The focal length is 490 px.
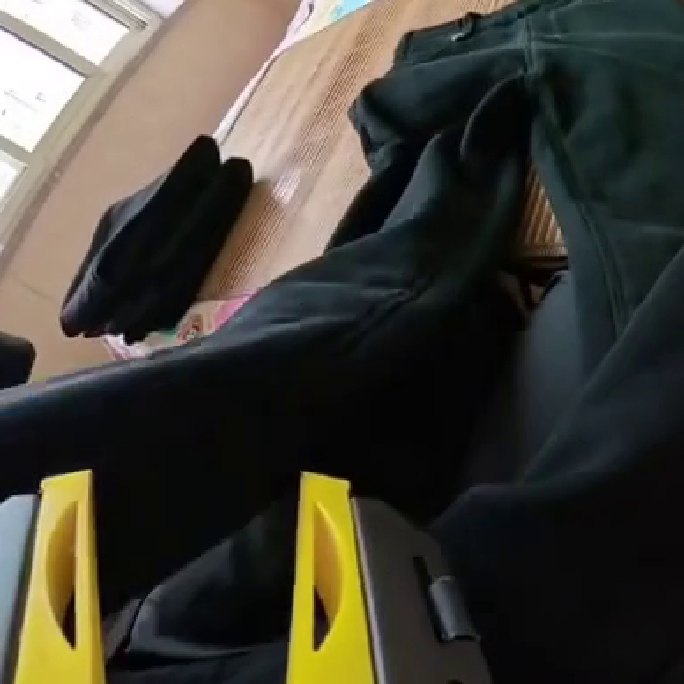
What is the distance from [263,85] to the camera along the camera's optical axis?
133.4 centimetres

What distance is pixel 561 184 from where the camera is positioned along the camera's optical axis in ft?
1.333

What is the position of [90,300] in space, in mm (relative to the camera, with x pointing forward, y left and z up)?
(795, 425, 90)

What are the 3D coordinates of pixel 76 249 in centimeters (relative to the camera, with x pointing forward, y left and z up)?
(153.0, 86.3, 35.8)

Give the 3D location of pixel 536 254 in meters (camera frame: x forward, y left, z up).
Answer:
(0.406, -0.159, 0.075)

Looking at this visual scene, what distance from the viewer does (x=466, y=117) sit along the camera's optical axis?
1.669 feet

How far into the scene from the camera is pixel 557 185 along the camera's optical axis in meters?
0.408

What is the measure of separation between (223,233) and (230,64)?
1396 mm

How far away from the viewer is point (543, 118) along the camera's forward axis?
453 millimetres

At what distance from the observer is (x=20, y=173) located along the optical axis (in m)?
1.581

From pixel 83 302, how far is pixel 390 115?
1.924ft

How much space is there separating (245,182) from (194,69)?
1.226 m

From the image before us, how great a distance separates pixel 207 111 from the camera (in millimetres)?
1848

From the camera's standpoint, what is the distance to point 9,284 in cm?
138.9

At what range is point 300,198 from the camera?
804 millimetres
